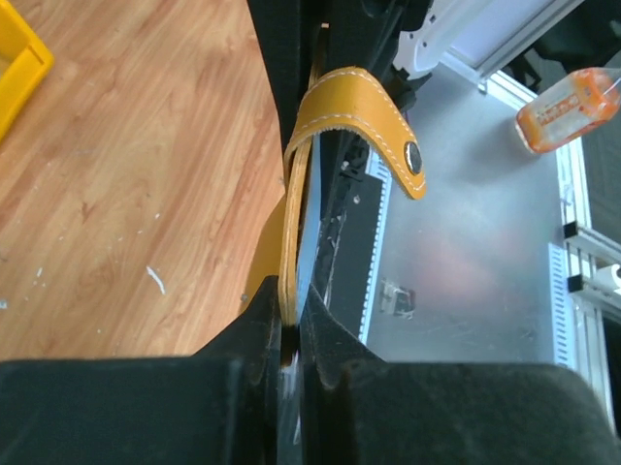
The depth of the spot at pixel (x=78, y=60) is 47 cm.
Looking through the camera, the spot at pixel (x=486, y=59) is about 83 cm away.
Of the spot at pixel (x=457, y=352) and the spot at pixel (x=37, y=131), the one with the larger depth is the spot at pixel (x=457, y=352).
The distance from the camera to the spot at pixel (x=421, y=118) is 72 cm.
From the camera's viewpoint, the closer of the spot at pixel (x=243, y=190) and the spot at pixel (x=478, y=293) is the spot at pixel (x=243, y=190).
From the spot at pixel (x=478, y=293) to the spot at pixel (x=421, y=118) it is 30 cm.
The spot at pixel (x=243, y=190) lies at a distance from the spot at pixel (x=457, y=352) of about 36 cm.
